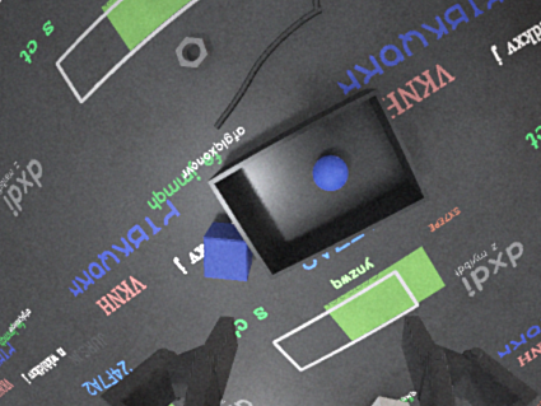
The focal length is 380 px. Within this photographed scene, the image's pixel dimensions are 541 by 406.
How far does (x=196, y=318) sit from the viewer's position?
40.5 centimetres

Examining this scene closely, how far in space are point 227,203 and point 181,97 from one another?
11.0 centimetres

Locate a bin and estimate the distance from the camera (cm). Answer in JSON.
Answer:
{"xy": [306, 211], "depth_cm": 35.4}

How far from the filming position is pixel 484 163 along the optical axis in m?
0.327

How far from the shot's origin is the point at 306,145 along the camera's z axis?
0.336 meters

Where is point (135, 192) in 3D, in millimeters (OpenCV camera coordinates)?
(-135, -10, 367)

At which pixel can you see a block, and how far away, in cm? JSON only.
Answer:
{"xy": [225, 253], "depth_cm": 33.3}

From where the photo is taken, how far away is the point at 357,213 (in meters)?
0.342

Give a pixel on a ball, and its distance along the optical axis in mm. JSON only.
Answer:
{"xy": [330, 173], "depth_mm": 311}

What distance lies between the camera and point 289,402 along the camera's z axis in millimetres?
435

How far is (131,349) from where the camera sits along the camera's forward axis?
0.430 metres

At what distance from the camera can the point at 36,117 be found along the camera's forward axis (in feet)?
1.156

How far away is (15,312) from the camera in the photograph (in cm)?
43.6

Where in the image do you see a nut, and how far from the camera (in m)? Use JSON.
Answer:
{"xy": [183, 52], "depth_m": 0.315}

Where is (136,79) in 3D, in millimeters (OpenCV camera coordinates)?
(-127, -114, 333)
